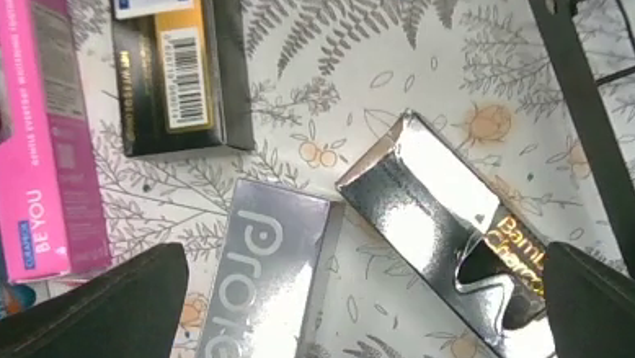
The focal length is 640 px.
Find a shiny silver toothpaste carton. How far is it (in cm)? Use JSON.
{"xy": [459, 234], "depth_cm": 26.2}
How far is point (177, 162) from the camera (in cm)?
32.0
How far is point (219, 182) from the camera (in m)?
0.32
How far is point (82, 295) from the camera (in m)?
0.11
